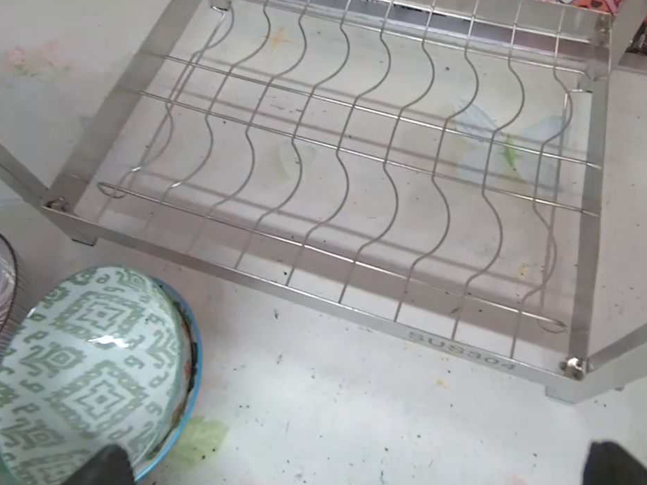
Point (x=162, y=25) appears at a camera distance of 0.398 m.
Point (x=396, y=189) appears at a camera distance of 0.388 m.
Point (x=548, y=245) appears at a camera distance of 0.358 m.
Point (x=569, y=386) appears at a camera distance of 0.282 m.
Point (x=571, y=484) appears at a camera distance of 0.299 m.
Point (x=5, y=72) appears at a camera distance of 0.486 m.
